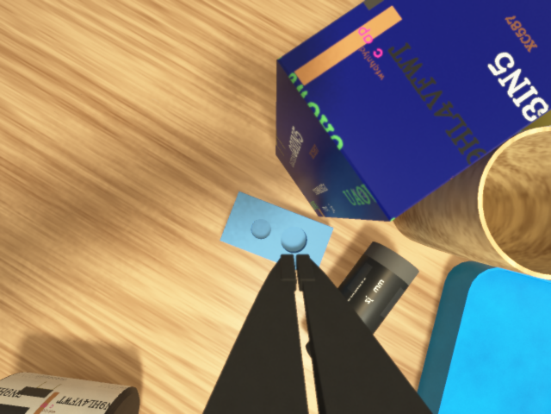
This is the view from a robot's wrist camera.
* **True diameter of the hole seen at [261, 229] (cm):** 2 centimeters
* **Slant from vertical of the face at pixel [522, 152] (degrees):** 1 degree
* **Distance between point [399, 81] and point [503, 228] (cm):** 18 centimeters
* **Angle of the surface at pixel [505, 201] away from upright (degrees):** 4 degrees
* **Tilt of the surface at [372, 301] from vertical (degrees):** 78 degrees
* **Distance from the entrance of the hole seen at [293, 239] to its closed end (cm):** 1 centimeter
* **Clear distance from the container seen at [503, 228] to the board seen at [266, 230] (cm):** 6 centimeters
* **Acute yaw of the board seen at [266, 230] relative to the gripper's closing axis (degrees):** 21 degrees
